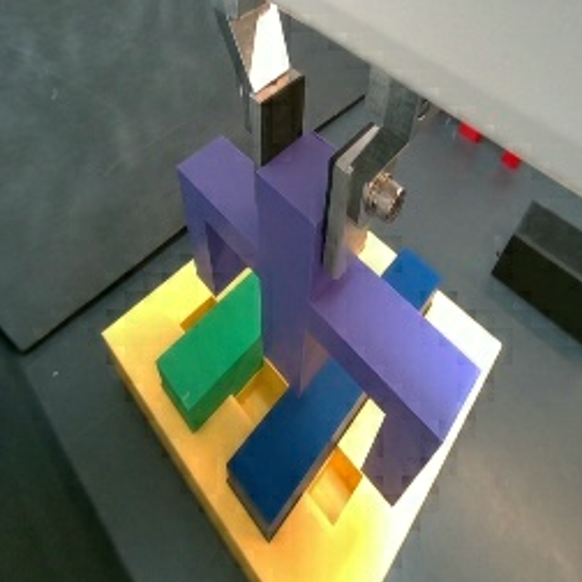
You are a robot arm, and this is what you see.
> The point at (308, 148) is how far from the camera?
15.1 centimetres
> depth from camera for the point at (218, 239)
21.9 centimetres
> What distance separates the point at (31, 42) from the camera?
31.7 centimetres
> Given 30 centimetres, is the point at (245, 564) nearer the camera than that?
yes
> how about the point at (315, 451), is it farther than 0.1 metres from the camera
yes
